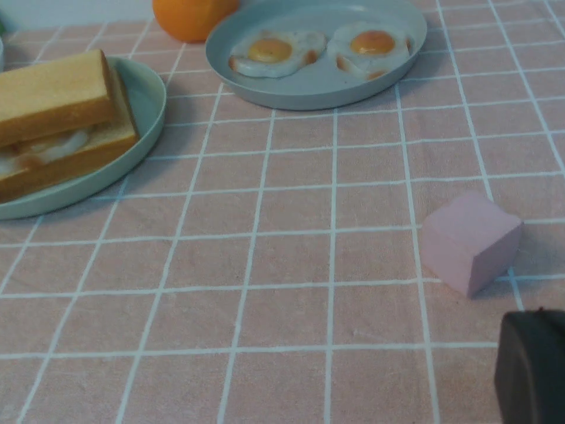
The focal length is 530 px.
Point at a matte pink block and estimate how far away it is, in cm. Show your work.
Location: (469, 239)
Edge pixels: (442, 281), (493, 202)
Apparent span = sqrt((493 - 442)^2 + (281 - 202)^2) = 94 px
Physical span: about 4.9 cm
Depth = focal length * physical span / apparent span = 530 * 4.9 / 94 = 27.6 cm
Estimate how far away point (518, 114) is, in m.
0.39
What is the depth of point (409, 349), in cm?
26.1
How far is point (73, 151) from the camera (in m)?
0.37
